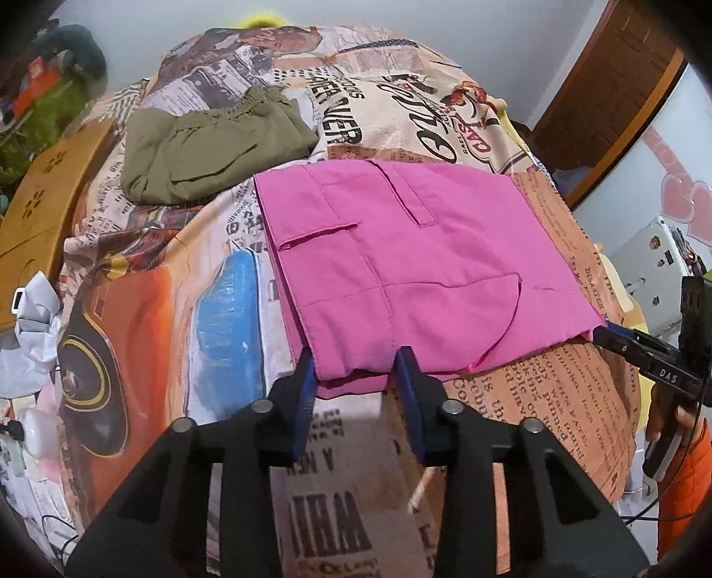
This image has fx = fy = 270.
What is the depth value of the surface at (547, 121)? Tell me briefly.
152.6 cm.
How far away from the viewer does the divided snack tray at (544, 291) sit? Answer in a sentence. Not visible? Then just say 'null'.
null
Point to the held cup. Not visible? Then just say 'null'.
null
What's the distance from my viewpoint to the surface at (186, 318)? Tell me briefly.
15.9 cm, roughly.
Where in the image do you see the newspaper-print blanket, and how far from the camera (in cm)? Not visible? Then just say 'null'.
(156, 289), 21.3 cm
